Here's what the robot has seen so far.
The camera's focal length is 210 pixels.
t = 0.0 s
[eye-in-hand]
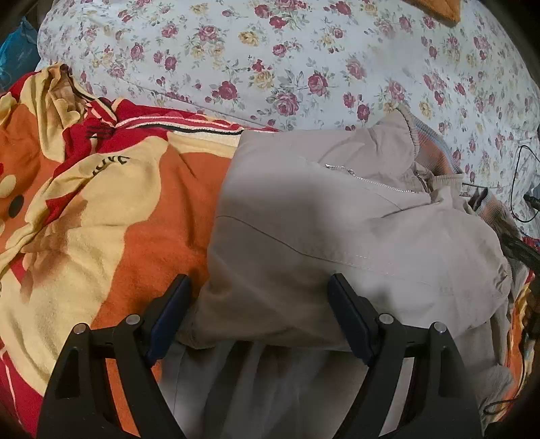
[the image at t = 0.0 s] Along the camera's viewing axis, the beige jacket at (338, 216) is 13.4cm out.
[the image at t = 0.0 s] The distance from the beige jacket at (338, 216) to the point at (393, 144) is 14.8cm.
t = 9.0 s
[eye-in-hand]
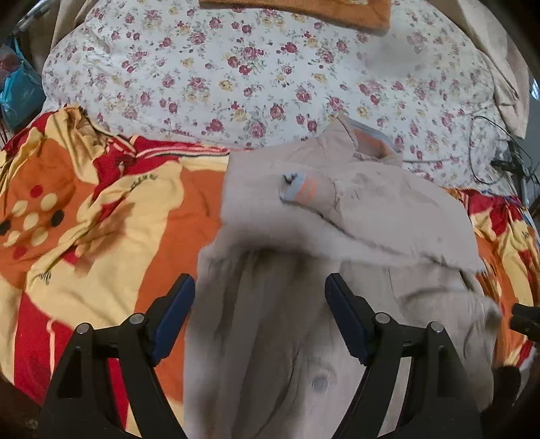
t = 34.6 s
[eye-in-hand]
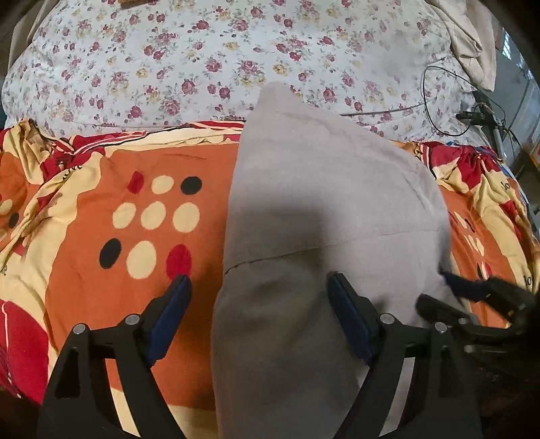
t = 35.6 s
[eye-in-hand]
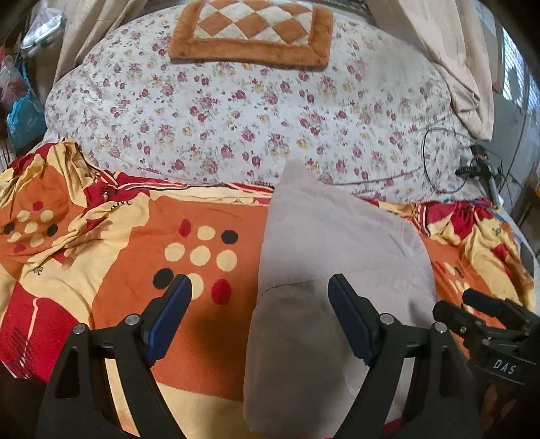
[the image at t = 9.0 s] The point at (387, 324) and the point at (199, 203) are 23.1cm apart.
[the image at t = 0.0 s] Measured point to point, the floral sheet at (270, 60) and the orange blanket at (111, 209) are 23.2cm apart.
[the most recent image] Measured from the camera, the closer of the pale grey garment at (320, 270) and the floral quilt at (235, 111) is the pale grey garment.
